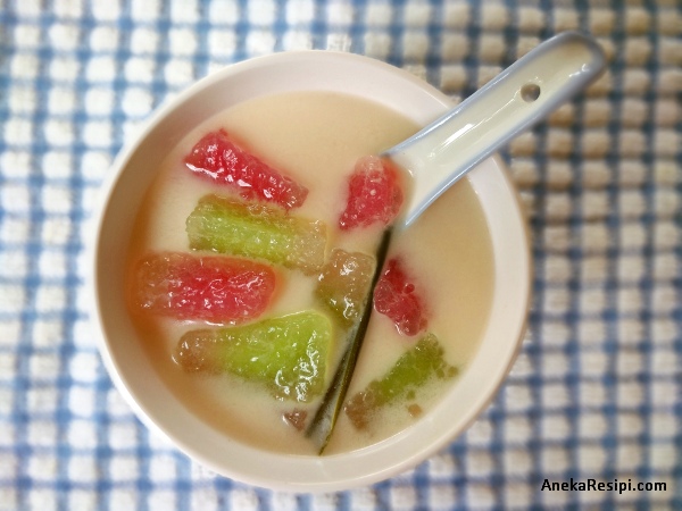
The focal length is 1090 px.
- The white ceramic bowl at 147,378 width in cm? Tell me briefly.
- Side to side, the width of the white ceramic bowl at 147,378 is about 12 cm.
- the green sago strip at 265,353 how wide
[cm] Tell me briefly.
- The green sago strip at 265,353 has a width of 2 cm.
- Roughly how long would you say the green sago strip at 265,353 is in cm? Tell me briefly.
- The longest side of the green sago strip at 265,353 is approximately 4 cm.
